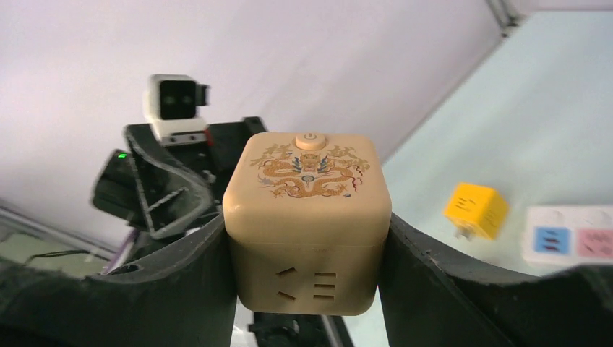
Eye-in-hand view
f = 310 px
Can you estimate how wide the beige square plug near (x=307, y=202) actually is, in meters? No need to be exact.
I'd put it at 0.05 meters.
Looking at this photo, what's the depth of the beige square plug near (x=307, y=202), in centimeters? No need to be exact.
Its depth is about 10 centimeters.
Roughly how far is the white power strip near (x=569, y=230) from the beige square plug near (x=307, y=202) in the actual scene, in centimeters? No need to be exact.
Looks like 42 centimeters.
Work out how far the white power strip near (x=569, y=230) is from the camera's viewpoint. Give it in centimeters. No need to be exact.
37 centimeters.
